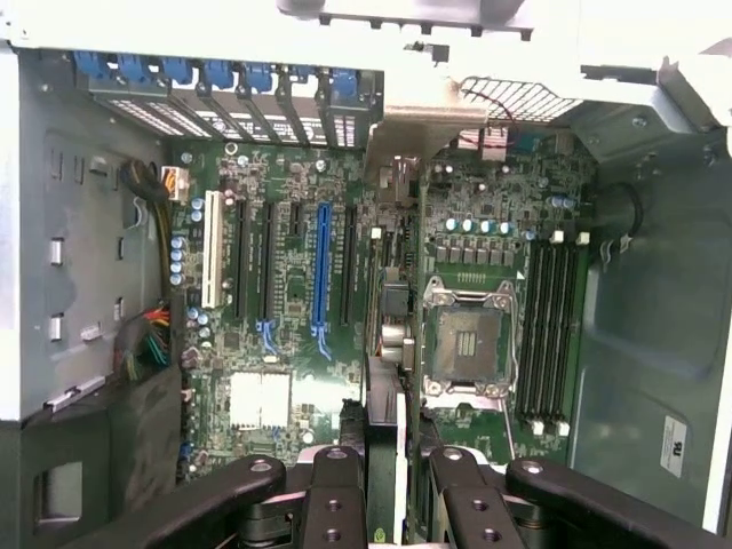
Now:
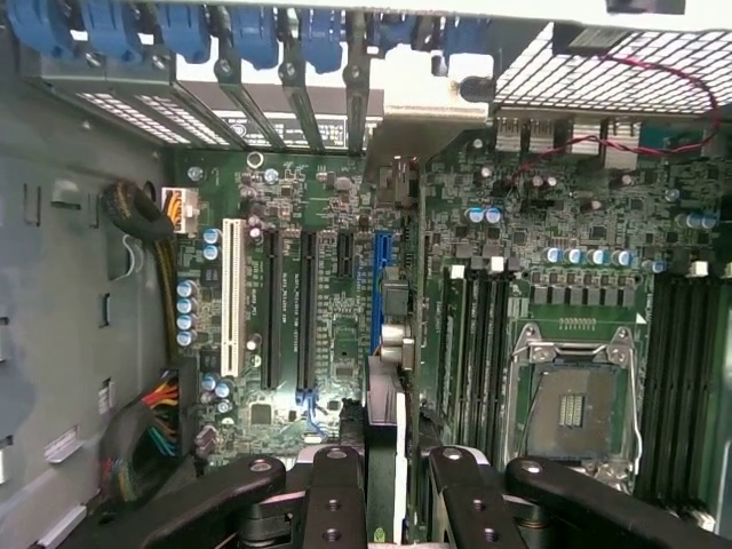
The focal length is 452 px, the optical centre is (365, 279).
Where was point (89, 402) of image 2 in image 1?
[108, 309]
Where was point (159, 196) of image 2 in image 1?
[160, 172]
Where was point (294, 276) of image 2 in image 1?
[258, 236]
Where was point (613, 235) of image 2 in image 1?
[499, 211]
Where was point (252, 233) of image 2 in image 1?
[227, 202]
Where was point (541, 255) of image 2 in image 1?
[443, 225]
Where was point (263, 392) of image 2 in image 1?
[234, 324]
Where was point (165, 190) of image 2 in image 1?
[164, 168]
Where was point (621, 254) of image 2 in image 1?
[502, 225]
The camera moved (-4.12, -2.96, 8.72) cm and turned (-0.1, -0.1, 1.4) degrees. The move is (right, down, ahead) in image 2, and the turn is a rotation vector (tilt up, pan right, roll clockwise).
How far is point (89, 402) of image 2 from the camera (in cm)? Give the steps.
Match in image 1: (108, 309)
Lens distortion: small
With the camera's turn undone = (108, 309) rotated by (0.1, 0.1, -1.4) degrees = (110, 314)
Shift in y = 314 - 402 = -88 px
Pixels from centre = 314 - 279 = 35 px
Depth = (focal length * move down - pixels from centre * move ahead) / shift = (452 * (-2.96) - 35 * 8.72) / (-88) = (-1337.92 - 305.2) / (-88) = -1643.12 / (-88) = 18.7 cm
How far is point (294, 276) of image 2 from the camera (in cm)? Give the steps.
Match in image 1: (258, 236)
Lens distortion: small
With the camera's turn undone = (258, 236) rotated by (0.1, 0.1, -1.4) degrees = (258, 238)
Shift in y = 238 - 276 = -38 px
Pixels from centre = 238 - 279 = -41 px
Depth = (focal length * move down - pixels from centre * move ahead) / shift = (452 * (-2.96) - (-41) * 8.72) / (-38) = (-1337.92 - (-357.52)) / (-38) = -980.4 / (-38) = 25.8 cm
